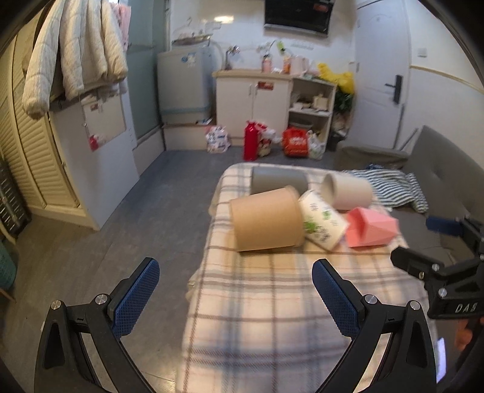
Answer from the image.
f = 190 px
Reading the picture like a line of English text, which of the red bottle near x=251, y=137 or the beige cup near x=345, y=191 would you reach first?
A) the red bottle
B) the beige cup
A
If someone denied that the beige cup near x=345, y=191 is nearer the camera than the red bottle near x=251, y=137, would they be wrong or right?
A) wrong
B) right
A
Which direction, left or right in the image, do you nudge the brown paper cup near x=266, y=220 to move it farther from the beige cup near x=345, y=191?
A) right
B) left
B
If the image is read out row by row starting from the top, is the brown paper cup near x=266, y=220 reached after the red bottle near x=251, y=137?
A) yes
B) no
A
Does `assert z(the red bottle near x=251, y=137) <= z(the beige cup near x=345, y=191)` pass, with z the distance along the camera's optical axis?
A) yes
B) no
B
